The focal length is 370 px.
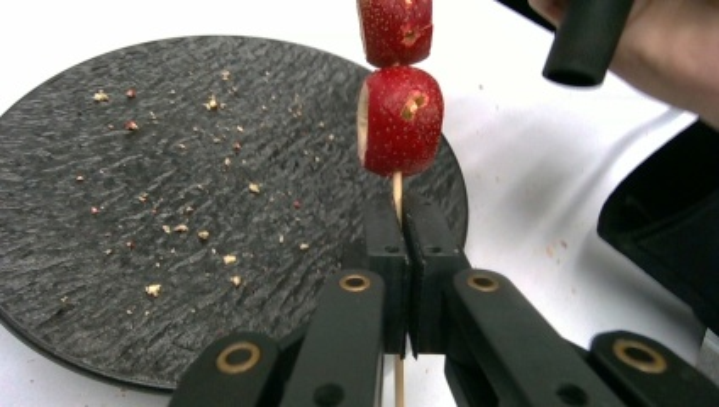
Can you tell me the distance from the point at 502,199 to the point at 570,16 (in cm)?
10.5

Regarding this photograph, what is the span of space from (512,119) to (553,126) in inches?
1.40

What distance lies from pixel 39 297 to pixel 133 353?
0.036 metres

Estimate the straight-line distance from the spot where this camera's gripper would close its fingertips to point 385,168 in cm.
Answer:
2.3

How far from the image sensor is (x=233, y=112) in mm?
205

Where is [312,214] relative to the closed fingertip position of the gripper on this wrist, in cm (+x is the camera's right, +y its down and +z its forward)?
(-3.2, -0.2, 6.0)

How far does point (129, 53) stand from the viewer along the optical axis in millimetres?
201

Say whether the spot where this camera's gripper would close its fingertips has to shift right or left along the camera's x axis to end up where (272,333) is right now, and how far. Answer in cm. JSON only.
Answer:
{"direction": "left", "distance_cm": 3.9}

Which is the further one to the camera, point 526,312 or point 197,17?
point 197,17

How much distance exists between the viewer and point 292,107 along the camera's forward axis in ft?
0.713

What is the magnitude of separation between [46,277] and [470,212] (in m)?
0.190

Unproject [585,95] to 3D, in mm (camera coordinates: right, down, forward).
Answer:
(206, -99, 333)

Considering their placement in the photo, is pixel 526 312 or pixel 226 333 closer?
pixel 526 312

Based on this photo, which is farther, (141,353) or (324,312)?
(141,353)

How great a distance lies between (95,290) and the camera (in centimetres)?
12.4

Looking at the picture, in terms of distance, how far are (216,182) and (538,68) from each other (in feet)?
1.047

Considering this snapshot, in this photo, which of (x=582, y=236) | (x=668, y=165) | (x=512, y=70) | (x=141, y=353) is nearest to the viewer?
(x=141, y=353)

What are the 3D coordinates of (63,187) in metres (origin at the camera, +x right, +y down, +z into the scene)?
(-0.119, -0.007, 0.147)

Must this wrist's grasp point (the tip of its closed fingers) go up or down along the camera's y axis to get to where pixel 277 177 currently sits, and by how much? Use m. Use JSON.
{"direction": "up", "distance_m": 0.021}

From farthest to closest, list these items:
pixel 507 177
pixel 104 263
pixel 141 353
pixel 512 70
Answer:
pixel 512 70 > pixel 507 177 > pixel 104 263 > pixel 141 353

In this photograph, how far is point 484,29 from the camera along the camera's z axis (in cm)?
38.2

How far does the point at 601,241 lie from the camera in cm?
21.6

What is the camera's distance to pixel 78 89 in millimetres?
178

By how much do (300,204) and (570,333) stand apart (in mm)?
141

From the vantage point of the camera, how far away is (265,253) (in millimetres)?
154

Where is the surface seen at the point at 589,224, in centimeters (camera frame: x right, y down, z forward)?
(14.0, 1.3, 22.3)

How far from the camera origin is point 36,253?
126 millimetres
